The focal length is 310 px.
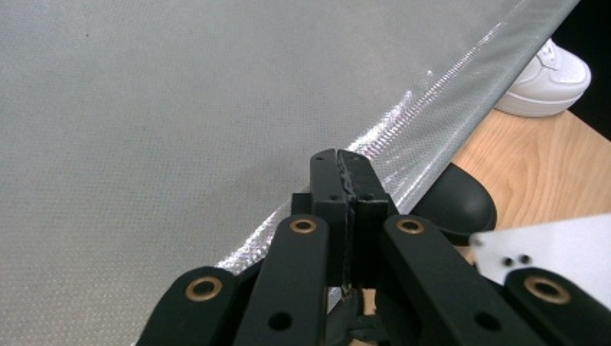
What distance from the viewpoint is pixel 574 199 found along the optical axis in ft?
1.283

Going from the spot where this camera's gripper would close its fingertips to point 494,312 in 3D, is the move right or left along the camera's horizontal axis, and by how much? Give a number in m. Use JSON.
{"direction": "right", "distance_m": 0.021}

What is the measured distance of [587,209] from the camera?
388mm

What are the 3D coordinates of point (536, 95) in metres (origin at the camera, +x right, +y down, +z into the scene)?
(0.304, -0.101, 0.407)

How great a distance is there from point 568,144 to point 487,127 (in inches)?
4.96

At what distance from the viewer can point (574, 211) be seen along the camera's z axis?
1.256ft

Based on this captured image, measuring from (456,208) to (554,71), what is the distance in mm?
236

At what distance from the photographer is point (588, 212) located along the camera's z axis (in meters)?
0.387

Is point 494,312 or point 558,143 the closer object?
point 494,312

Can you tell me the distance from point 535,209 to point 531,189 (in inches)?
1.05

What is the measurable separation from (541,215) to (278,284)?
422 millimetres

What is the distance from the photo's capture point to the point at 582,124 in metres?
0.458

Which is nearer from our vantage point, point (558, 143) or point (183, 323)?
point (183, 323)

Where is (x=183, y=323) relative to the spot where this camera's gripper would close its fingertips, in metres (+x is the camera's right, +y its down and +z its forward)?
(-0.031, 0.024, -0.058)

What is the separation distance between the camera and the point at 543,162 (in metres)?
0.409

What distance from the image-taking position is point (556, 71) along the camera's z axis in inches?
15.74

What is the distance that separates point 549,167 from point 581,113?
6.00 inches

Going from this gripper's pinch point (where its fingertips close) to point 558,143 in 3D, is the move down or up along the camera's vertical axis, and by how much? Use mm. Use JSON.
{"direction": "up", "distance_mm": 43}

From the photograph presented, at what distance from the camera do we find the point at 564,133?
0.441 m

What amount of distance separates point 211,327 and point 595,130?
0.618 meters

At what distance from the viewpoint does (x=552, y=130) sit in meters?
0.440

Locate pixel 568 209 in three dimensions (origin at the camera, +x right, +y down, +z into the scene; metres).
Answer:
(0.324, 0.045, 0.382)

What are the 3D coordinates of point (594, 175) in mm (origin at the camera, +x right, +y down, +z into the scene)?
(388, 3, 417)
